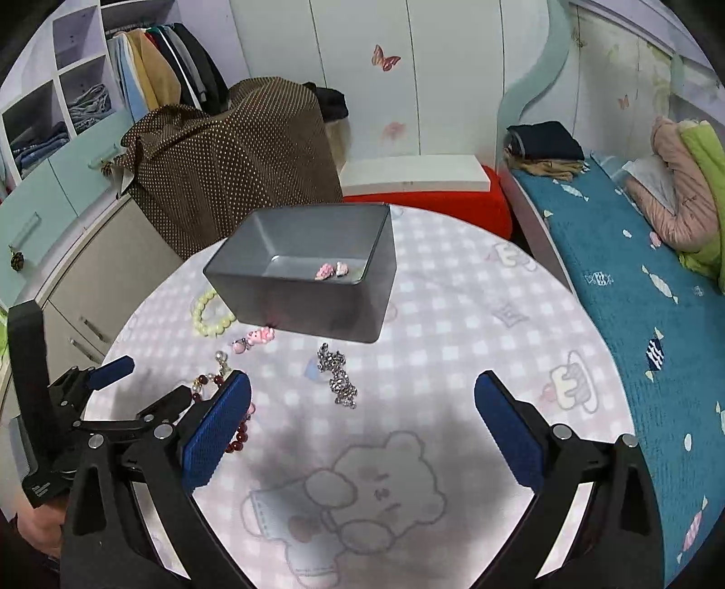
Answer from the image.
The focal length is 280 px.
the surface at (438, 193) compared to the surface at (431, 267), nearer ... the surface at (431, 267)
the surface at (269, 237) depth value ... 28.4 cm
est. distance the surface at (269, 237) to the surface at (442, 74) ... 114.1 cm
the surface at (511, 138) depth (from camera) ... 89.9 cm
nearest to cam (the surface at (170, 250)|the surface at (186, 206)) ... the surface at (186, 206)
